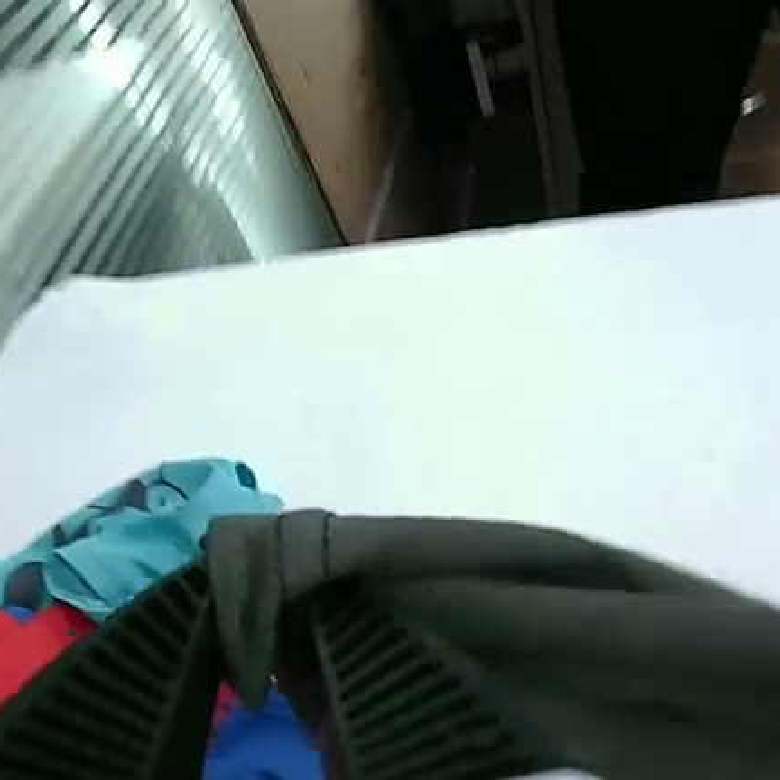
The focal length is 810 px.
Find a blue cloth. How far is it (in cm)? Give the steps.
Pixel: (145, 528)
Endpoints: (19, 605), (251, 471)
Apparent span = √((251 − 19)² + (605 − 471)²) = 268 px
True span ≈ 13.8 cm
Distance from the camera = focal length × true span ÷ apparent span = 810 × 13.8 ÷ 268 = 41.7 cm
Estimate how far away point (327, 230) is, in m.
1.400
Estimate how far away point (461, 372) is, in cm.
49.2
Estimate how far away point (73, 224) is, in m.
0.855
